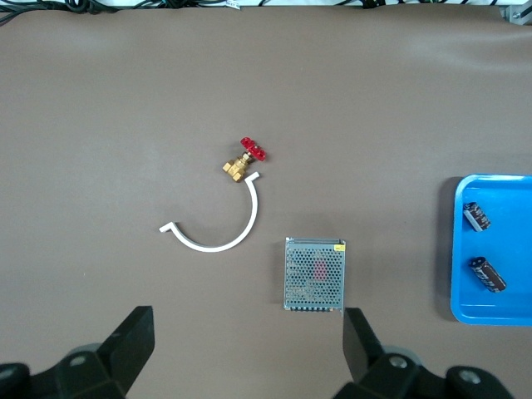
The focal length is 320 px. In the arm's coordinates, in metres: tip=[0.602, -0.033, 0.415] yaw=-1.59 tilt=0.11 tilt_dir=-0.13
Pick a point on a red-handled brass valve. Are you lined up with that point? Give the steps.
Red-handled brass valve: at (235, 166)
Going straight down, the gripper lands at: (261, 241)
Error right in the image ≈ -0.041 m
Error up in the image ≈ 0.133 m
Image right, in the arm's axes = (cos(yaw), sin(yaw)) = (cos(-1.59), sin(-1.59)) = (-0.019, -1.000)
Image up, in the arm's axes = (-sin(yaw), cos(yaw)) = (1.000, -0.019)
Move = error right × image right + error up × image up = -0.041 × (-0.019, -1.000) + 0.133 × (1.000, -0.019) = (0.134, 0.038) m
New position = tip + move = (0.602, -0.033) + (0.134, 0.038) = (0.736, 0.005) m
Distance to move = √(0.134² + 0.038²) = 0.139 m
Lined up (within 0.02 m)? 0.139 ≥ 0.02, so no
